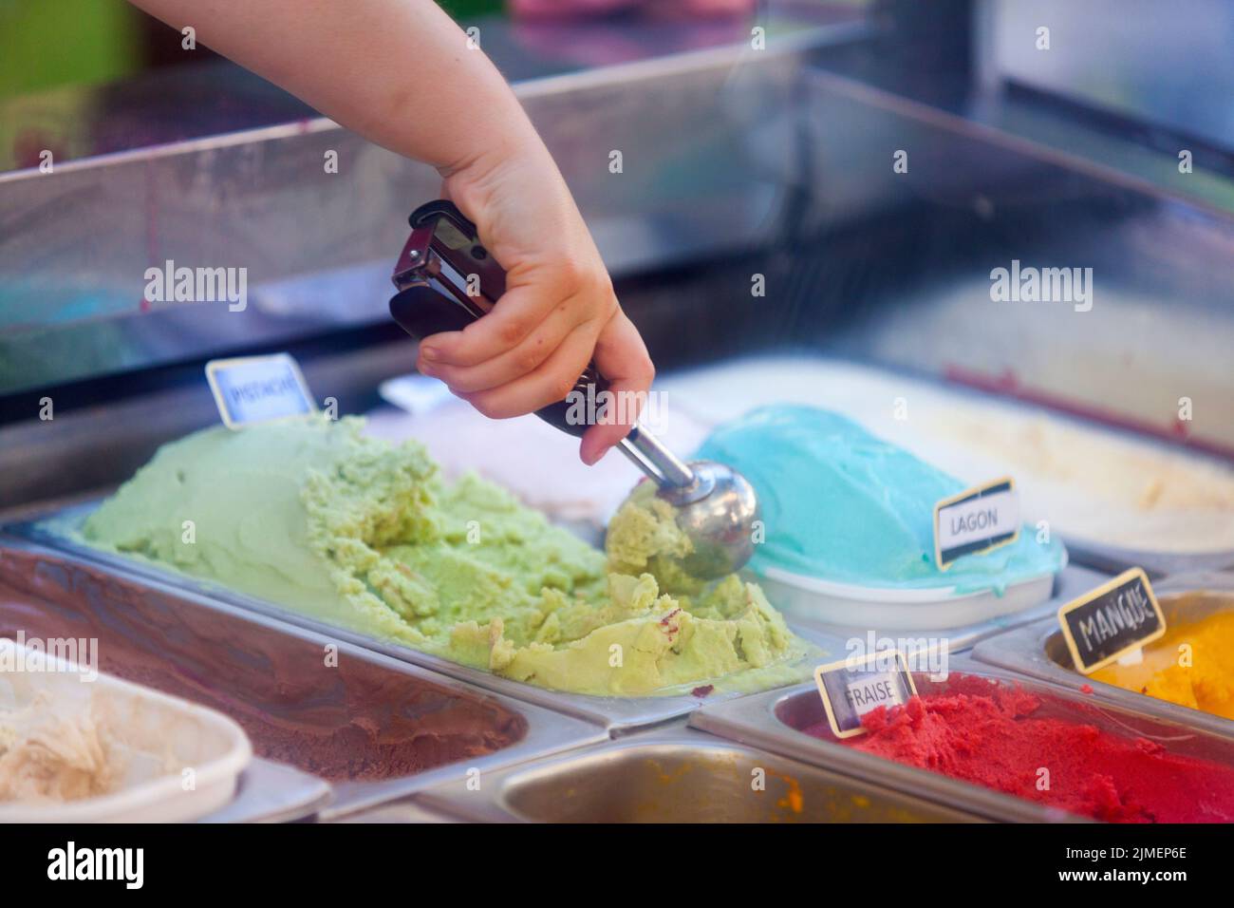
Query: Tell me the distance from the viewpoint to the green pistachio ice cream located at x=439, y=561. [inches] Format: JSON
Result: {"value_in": 40.9}
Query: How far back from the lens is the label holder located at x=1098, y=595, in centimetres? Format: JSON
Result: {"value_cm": 101.5}
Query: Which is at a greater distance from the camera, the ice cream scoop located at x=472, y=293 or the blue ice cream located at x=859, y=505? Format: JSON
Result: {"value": "blue ice cream"}
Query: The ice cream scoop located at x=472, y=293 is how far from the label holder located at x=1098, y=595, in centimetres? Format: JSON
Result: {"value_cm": 33.7}
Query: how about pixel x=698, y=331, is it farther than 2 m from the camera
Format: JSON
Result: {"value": false}
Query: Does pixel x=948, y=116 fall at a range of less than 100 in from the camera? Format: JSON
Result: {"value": true}
